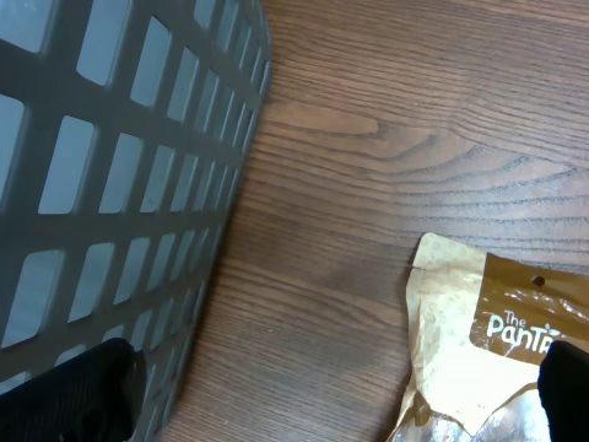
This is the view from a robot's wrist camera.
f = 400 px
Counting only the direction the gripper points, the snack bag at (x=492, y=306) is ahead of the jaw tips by 0.122 meters.
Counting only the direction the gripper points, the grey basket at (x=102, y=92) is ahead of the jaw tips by 0.048 meters.
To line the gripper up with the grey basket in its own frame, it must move 0.056 meters up.
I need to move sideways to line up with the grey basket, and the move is 0.065 meters to the left.
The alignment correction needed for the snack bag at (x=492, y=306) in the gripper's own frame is 0.099 meters to the right and 0.079 meters down.
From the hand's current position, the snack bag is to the right.
